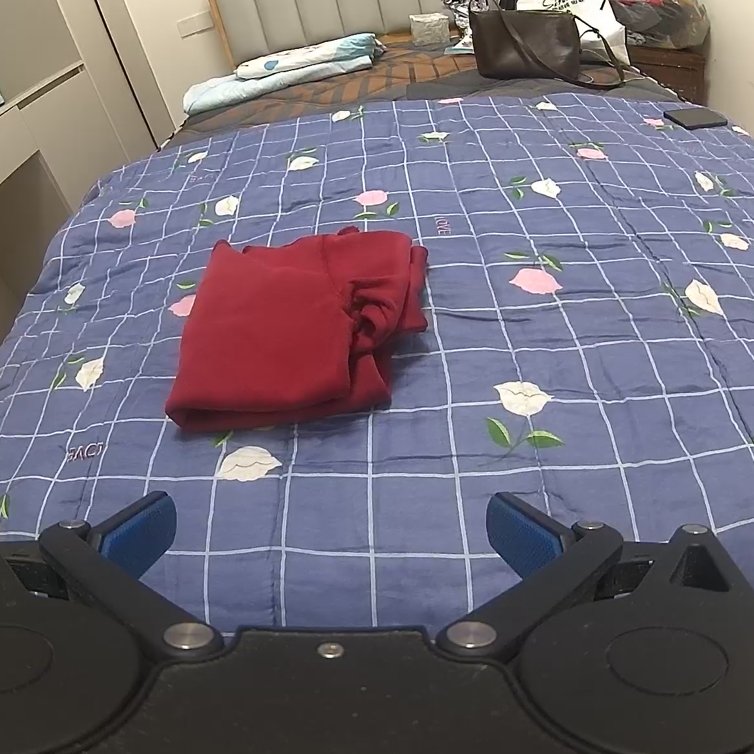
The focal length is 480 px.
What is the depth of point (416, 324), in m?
0.44
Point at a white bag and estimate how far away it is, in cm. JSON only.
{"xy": [581, 1], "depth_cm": 99.7}
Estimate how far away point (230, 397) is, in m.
0.43
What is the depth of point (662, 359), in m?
0.39
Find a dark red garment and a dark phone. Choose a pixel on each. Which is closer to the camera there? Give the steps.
Dark red garment: pixel (287, 333), depth ≈ 44.8 cm
Dark phone: pixel (688, 118), depth ≈ 69.4 cm
Comparison: 44.8 < 69.4
Answer: dark red garment
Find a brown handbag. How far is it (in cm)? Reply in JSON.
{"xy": [513, 42], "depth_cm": 97.7}
